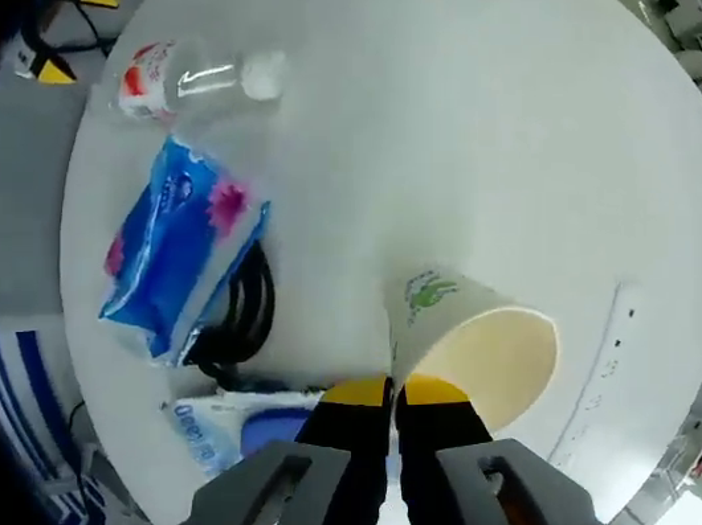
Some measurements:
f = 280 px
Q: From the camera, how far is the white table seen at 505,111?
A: 15.9 cm
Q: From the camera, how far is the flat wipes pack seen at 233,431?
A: 18.8 cm
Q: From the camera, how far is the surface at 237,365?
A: 18.3 cm
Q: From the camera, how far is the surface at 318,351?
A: 18.1 cm
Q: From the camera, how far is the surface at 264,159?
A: 16.8 cm
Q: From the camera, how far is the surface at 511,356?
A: 10.9 cm
